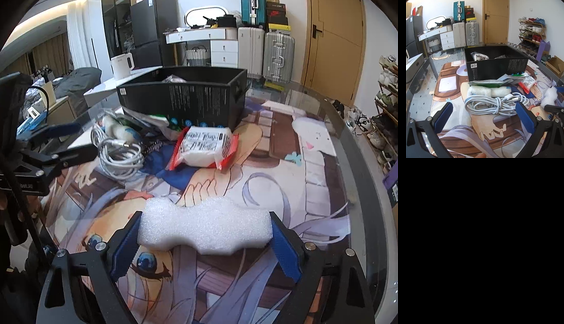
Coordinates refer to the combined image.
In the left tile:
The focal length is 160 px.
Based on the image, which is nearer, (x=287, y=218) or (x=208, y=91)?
(x=287, y=218)

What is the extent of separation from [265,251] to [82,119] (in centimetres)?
47.7

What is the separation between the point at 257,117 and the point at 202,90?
4.87 inches

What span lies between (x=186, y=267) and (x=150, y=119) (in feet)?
0.453

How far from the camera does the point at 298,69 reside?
1.617 metres

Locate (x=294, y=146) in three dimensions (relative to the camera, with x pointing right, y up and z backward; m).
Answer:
(0.127, 0.023, -0.186)

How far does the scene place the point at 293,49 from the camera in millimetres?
1153

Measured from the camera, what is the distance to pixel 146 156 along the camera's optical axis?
0.617ft

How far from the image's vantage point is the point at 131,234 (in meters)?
0.083

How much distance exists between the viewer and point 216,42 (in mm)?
1515

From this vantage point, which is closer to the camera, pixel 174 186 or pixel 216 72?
pixel 174 186

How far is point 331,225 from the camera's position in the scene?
102 millimetres

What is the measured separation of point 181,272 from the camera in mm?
93

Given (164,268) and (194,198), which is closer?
(164,268)

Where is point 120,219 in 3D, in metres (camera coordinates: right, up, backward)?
(-0.073, -0.052, -0.127)

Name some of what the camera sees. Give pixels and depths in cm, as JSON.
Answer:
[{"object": "red-edged packet", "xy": [205, 148], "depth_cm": 15.3}, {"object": "printed mat", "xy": [275, 187], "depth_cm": 14.2}]

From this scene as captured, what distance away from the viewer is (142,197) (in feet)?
0.476

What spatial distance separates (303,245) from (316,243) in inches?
2.37
